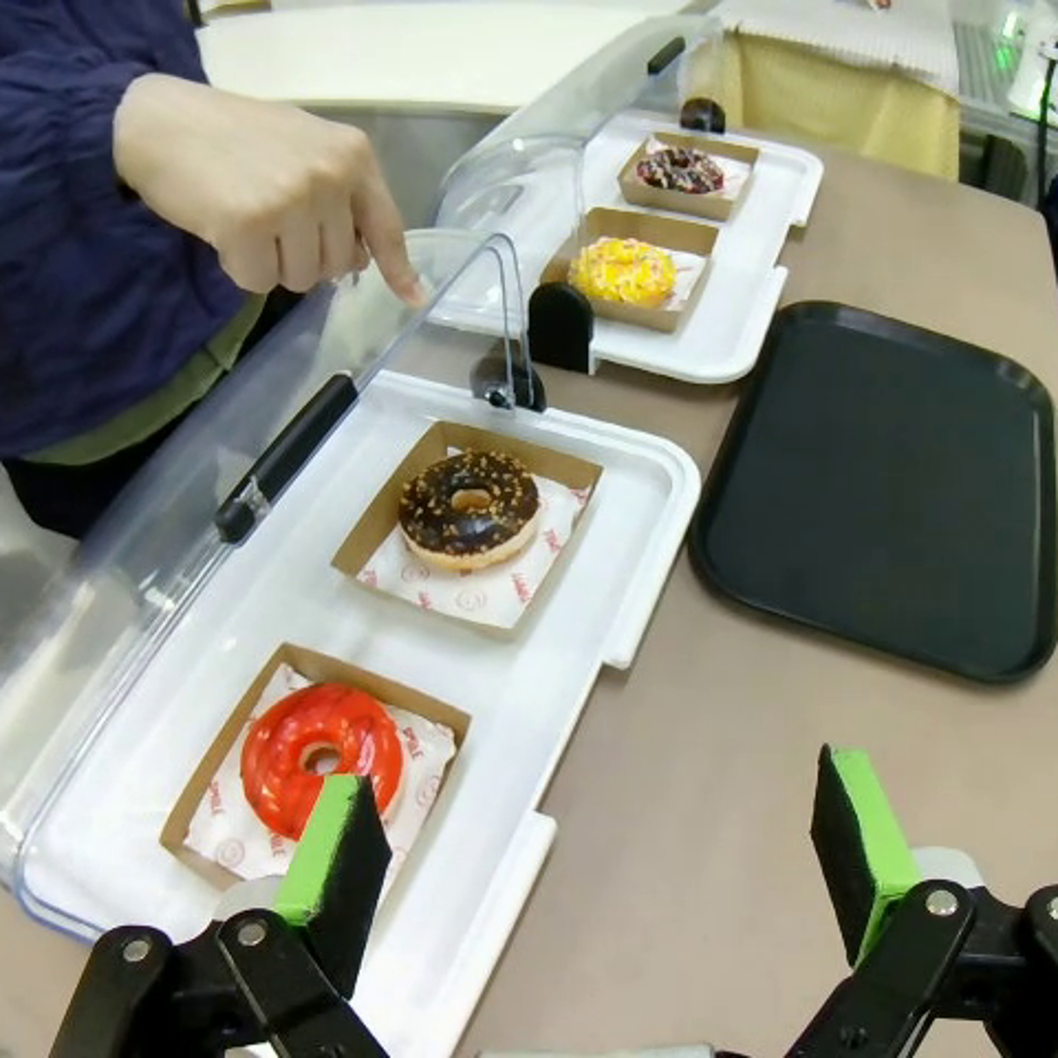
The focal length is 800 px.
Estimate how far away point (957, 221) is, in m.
0.784
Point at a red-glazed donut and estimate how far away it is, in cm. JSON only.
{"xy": [322, 721], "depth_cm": 41.9}
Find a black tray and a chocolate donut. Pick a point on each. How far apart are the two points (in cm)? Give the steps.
Black tray: pixel (880, 512), depth ≈ 53.2 cm
Chocolate donut: pixel (470, 512), depth ≈ 51.8 cm
Difference in the image plane ≈ 28.7 cm
Depth difference = 53.2 - 51.8 = 1.4 cm
Total distance = √(difference in the image plane² + depth difference²) = √(28.7² + 1.4²) = 28.7 cm
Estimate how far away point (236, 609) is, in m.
0.516
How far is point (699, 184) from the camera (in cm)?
77.0
